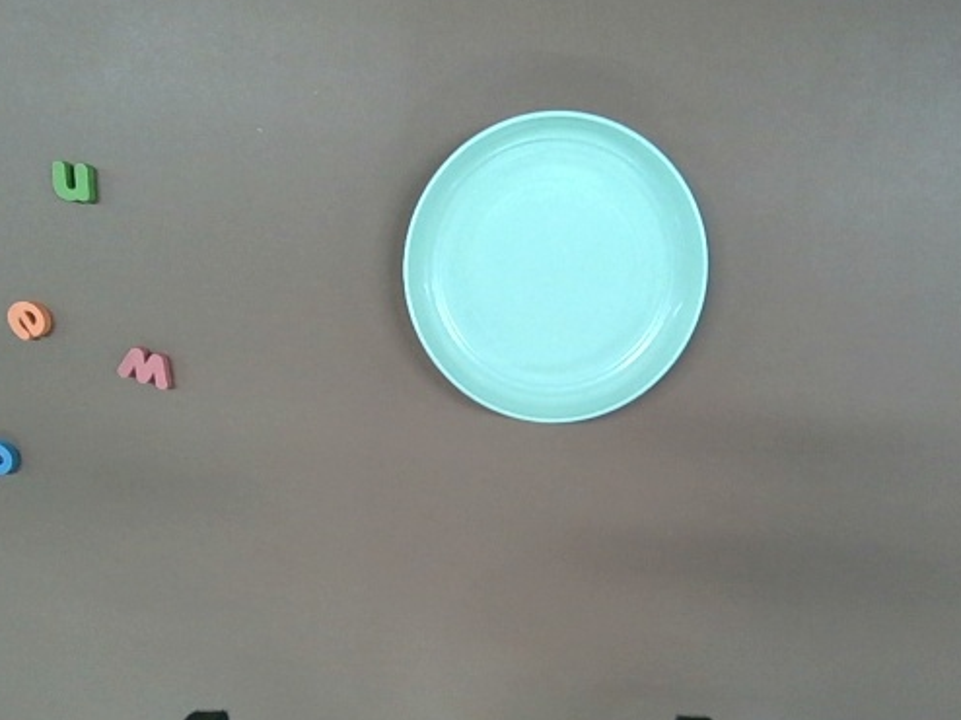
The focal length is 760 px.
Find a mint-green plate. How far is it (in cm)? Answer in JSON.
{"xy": [557, 242], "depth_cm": 50.4}
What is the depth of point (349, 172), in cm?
49.5
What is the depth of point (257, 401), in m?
0.544
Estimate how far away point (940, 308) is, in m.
0.520
